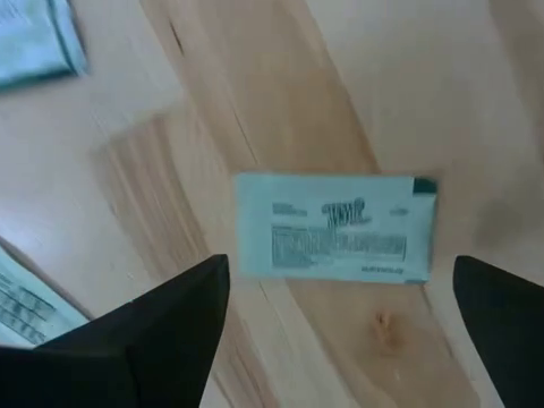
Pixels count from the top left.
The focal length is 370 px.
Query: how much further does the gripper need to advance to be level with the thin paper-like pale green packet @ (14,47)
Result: 2.5 cm
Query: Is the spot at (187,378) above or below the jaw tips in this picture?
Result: Below
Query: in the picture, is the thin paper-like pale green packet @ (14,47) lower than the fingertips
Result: No
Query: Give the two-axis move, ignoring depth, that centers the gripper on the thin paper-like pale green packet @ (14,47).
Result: Left 10.2 cm, then up 6.4 cm
